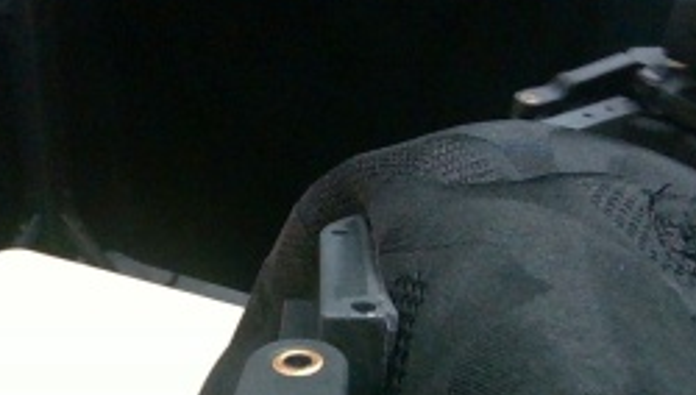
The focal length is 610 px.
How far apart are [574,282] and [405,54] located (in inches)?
43.72

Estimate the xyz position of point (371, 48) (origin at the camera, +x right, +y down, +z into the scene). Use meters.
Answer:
(0.042, -0.279, 1.170)

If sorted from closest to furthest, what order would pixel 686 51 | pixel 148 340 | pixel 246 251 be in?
pixel 686 51 < pixel 148 340 < pixel 246 251

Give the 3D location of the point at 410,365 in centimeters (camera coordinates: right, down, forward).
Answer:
(0.8, 2.2, 7.8)

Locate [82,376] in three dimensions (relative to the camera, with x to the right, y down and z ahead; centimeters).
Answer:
(-21.6, 14.5, 46.9)

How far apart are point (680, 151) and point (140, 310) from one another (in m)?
0.492

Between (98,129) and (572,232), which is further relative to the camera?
(98,129)

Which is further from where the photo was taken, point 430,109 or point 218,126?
point 218,126

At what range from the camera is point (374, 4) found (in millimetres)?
1143

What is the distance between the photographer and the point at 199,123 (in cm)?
135.4

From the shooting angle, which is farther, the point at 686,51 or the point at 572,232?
the point at 686,51

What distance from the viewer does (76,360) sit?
487mm

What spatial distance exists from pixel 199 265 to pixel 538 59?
90.2cm

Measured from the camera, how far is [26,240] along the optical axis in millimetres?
1504

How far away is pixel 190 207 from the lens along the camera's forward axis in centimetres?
143.2

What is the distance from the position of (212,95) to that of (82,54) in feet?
1.117

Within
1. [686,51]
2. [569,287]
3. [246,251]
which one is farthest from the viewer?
[246,251]

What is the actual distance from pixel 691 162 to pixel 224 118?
46.52 inches

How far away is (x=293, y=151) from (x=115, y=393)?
878 millimetres

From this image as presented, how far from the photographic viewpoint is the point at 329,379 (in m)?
0.069

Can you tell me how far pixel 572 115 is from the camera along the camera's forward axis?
0.760ft

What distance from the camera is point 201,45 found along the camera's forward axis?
4.240ft

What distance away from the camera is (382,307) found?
8.1 cm
